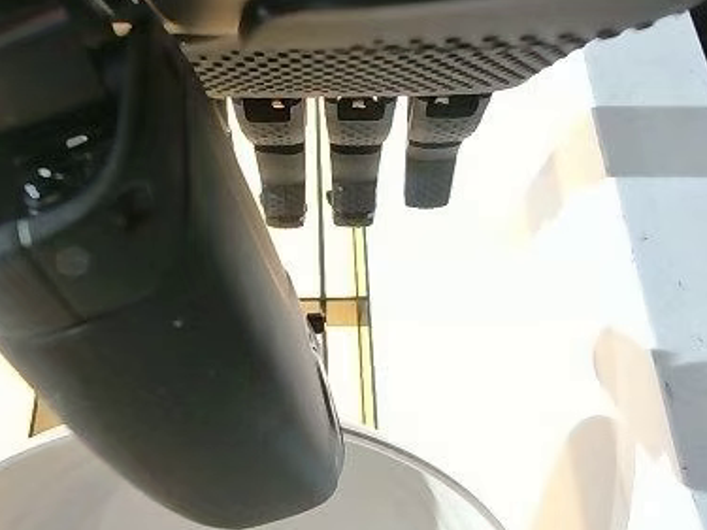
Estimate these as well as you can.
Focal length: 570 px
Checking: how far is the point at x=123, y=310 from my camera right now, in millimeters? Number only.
55
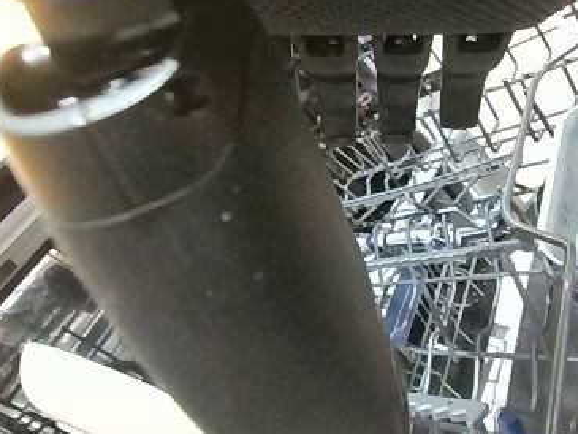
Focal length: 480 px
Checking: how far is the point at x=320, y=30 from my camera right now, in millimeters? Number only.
73
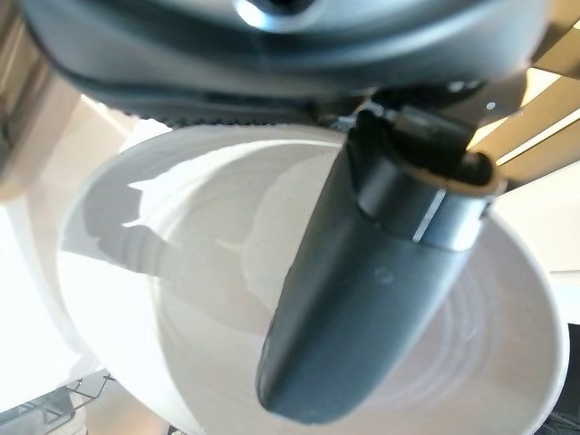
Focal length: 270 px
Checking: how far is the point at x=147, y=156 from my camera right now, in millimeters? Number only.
106
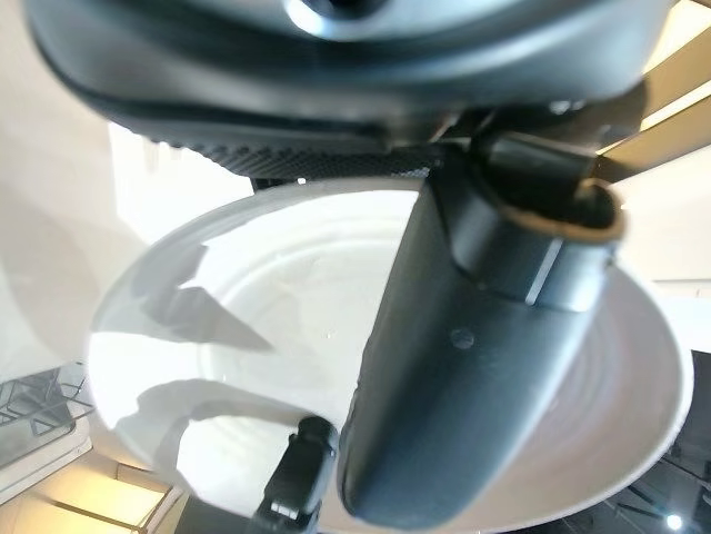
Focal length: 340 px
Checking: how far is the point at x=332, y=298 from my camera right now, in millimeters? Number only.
137
